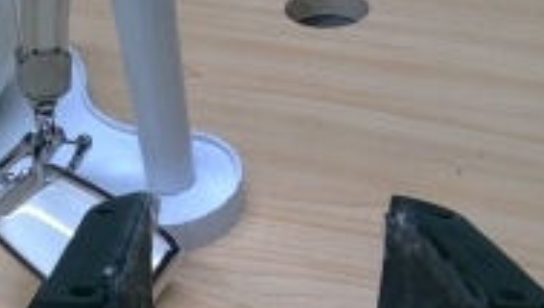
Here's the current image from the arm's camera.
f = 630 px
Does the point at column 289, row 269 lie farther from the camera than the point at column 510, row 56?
No
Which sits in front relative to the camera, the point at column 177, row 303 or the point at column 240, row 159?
point at column 177, row 303
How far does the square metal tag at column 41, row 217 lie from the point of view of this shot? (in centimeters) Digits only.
21.8
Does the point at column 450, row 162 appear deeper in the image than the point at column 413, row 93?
No
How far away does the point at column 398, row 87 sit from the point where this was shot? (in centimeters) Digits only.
32.3
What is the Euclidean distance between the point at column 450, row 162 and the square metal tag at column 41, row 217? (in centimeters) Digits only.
17.0
